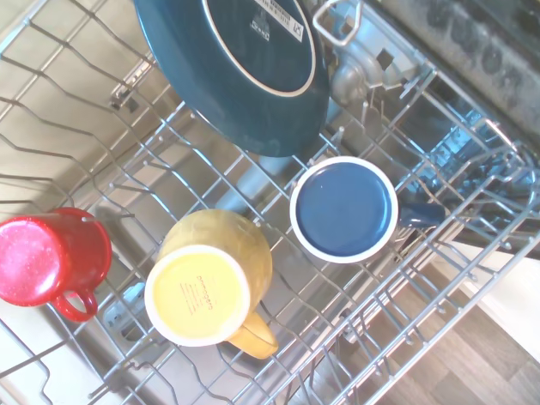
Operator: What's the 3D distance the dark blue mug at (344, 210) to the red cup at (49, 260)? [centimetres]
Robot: around 25.2 cm
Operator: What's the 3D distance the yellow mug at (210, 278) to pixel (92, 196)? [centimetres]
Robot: around 20.9 cm
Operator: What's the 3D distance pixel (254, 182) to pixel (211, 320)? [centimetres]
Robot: around 16.1 cm
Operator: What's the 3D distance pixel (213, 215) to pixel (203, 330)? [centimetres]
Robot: around 11.1 cm
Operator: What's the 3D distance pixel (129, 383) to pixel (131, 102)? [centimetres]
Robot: around 28.7 cm
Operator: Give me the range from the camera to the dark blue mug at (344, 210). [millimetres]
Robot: around 408 mm
